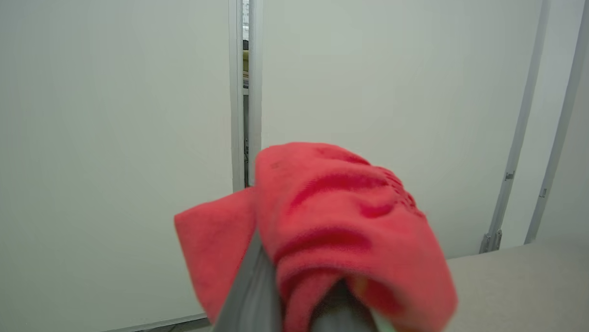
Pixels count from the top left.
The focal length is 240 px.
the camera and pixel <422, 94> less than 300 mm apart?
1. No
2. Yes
1
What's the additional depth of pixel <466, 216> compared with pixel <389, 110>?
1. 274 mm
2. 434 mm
1
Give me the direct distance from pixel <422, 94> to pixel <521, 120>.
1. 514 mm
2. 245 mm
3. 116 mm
1
